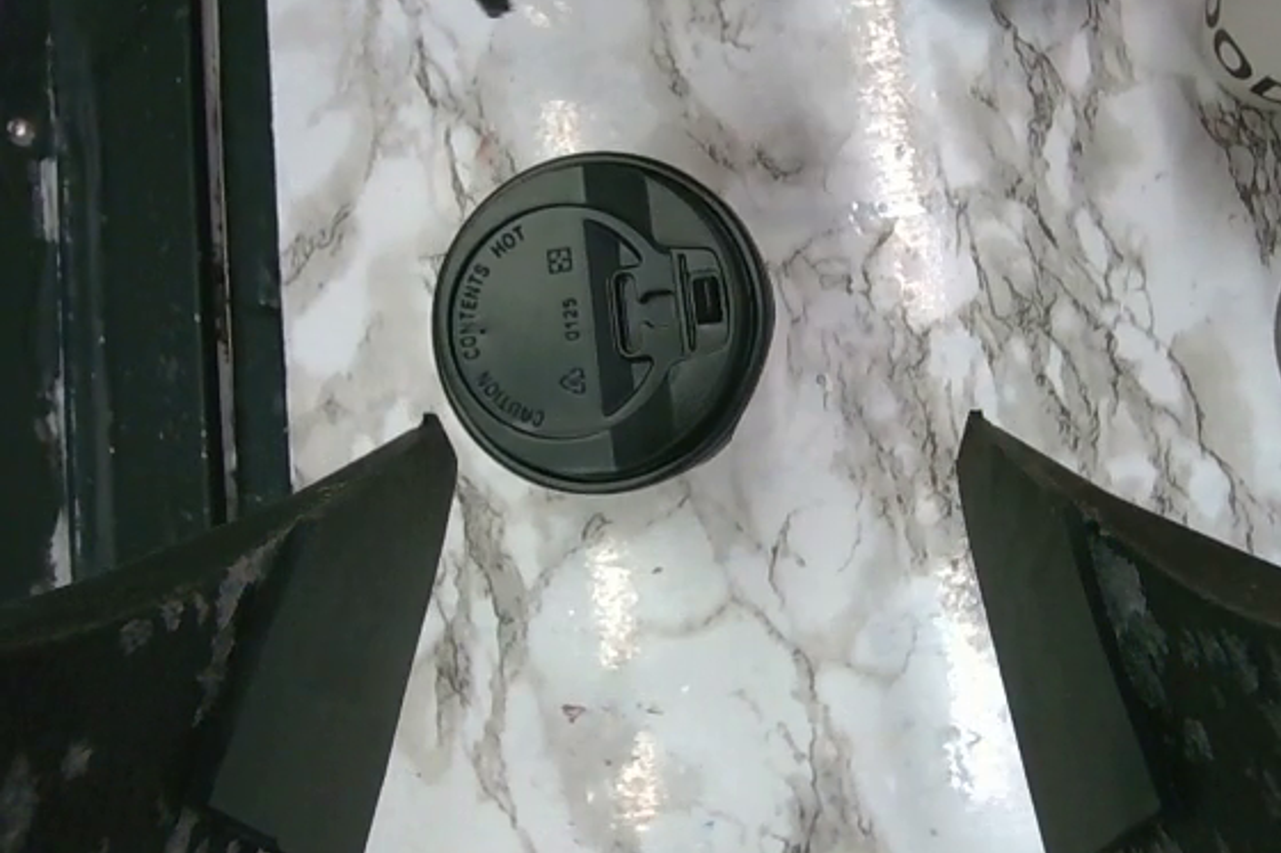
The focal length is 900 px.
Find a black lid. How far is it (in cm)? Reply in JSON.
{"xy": [602, 307], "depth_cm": 22.5}
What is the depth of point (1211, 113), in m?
0.324
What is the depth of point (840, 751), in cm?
32.3
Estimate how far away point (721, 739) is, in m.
0.329
